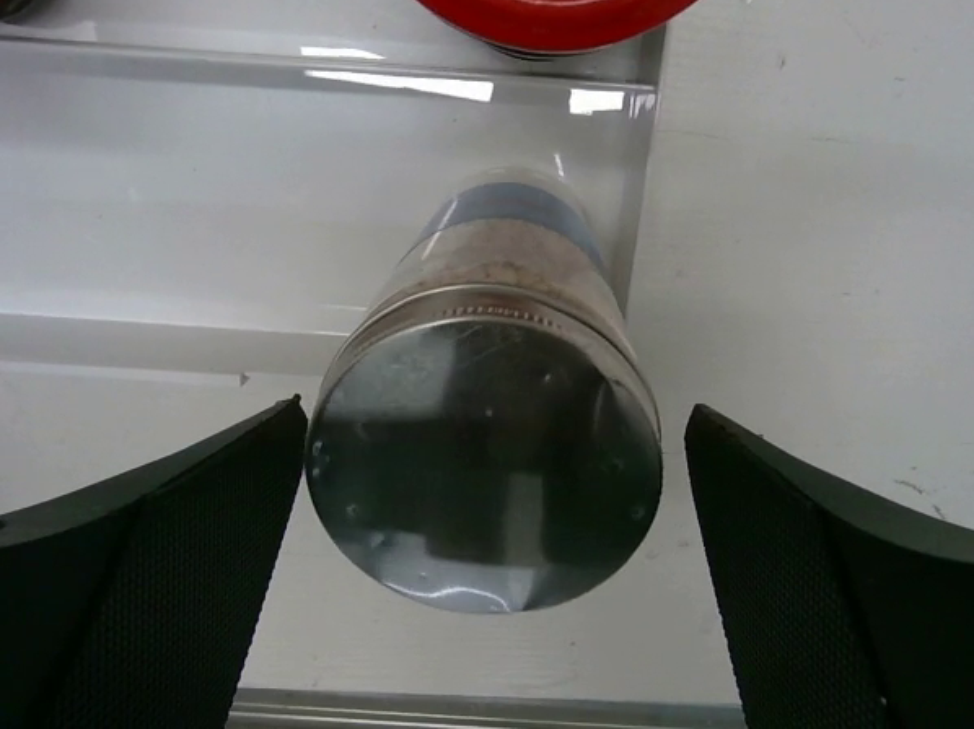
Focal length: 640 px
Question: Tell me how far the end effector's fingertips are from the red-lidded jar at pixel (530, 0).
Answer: About 89mm straight-line.

